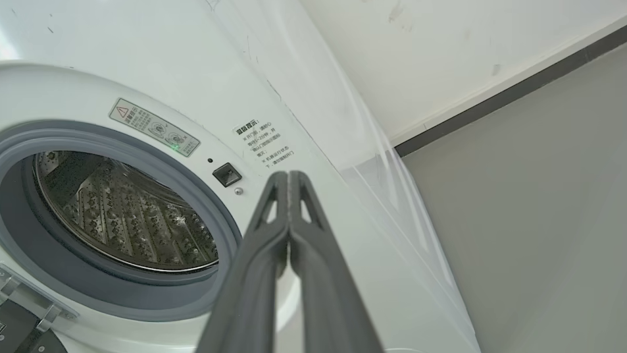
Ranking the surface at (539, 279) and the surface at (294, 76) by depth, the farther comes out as the surface at (539, 279).
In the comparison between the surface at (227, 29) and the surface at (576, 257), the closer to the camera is the surface at (227, 29).
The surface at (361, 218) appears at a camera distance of 33.3 centimeters.
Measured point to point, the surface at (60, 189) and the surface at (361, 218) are 50.1 centimeters apart.
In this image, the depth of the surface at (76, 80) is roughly 26.4 centimeters.
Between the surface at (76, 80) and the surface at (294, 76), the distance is 20.2 centimeters.
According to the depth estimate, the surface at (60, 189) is 50.2 centimeters from the camera.
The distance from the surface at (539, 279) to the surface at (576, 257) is 6.6 centimeters.
